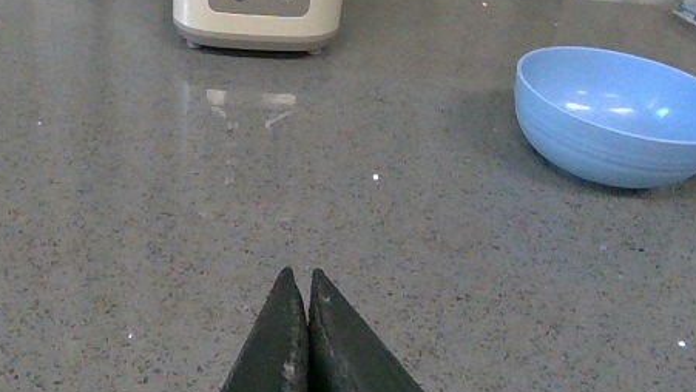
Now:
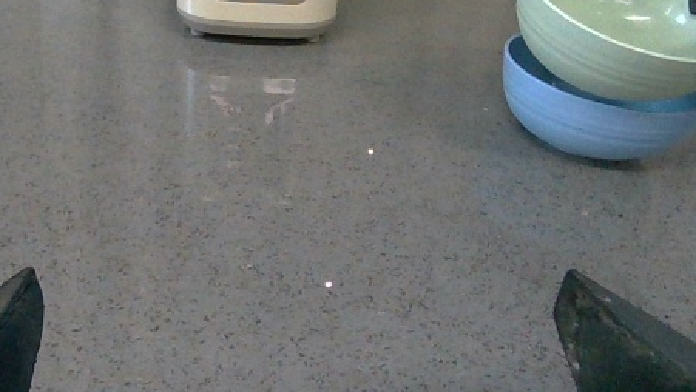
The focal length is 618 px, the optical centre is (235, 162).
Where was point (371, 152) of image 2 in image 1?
[375, 177]
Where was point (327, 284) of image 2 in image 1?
hidden
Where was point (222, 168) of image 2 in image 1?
[219, 195]
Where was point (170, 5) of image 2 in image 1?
[166, 14]
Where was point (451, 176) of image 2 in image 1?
[461, 205]
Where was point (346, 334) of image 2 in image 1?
hidden
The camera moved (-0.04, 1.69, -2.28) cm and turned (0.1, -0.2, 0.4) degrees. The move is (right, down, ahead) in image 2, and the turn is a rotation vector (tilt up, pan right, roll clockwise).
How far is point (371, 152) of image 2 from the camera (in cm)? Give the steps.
Match in image 1: (375, 177)
Lens distortion: small
With the camera's turn undone = (375, 177) rotated by (-0.1, 0.2, -0.4) degrees = (377, 177)
Parallax in y = 177 - 152 = 25 px
Pixels from centre = 177 - 162 = 15 px
Depth = (focal length * move down - pixels from centre * move ahead) / parallax = (618 * 1.69 - 15 * (-2.28)) / 25 = (1044.42 - (-34.2)) / 25 = 1078.62 / 25 = 43.1 cm
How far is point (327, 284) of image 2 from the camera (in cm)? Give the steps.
Match in image 1: hidden, so can't triangulate
Depth by eye ~ 31.0 cm
